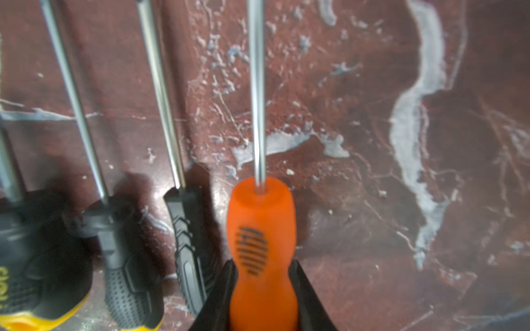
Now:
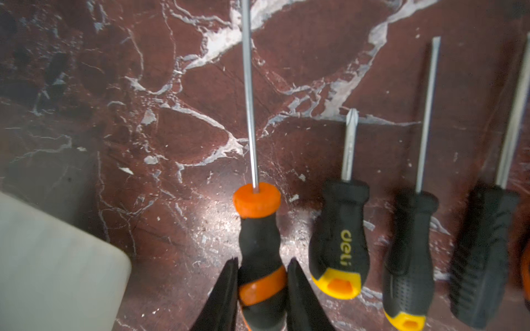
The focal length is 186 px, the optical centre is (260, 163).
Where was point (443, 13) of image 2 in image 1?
out of view
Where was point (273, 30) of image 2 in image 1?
out of view
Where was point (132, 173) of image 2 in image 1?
out of view
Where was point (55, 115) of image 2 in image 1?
out of view
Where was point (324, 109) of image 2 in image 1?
out of view
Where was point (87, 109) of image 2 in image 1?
out of view
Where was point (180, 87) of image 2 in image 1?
out of view
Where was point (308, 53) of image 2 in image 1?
out of view
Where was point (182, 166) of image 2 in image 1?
out of view
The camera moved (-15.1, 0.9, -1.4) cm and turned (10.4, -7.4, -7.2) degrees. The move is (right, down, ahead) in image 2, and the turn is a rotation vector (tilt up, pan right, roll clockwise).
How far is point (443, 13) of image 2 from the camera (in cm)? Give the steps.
Match in image 1: out of view, so can't triangulate
Depth ~ 9.7 cm
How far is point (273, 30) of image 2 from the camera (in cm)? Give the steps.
Match in image 1: out of view, so can't triangulate
Depth ~ 11.7 cm
